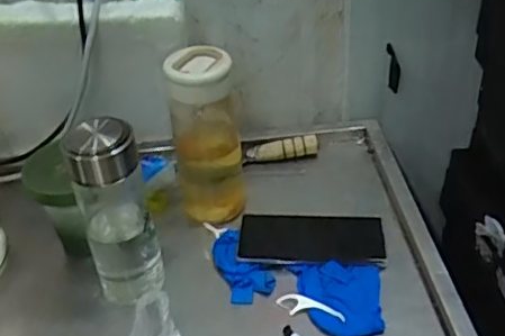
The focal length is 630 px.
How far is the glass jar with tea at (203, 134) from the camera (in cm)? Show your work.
Edge pixels: (195, 45), (215, 224)
Physical size across the line of sight ~ 20.1 cm
Apparent size = sqrt((215 - 195)**2 + (224 - 45)**2) = 180 px
Distance = focal length * physical size / apparent size = 630 * 20.1 / 180 = 70.3 cm
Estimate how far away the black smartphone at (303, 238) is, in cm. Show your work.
Edge pixels: (239, 238), (384, 242)
Physical size across the line of sight ~ 16.0 cm
Apparent size = sqrt((384 - 239)**2 + (242 - 238)**2) = 145 px
Distance = focal length * physical size / apparent size = 630 * 16.0 / 145 = 69.5 cm
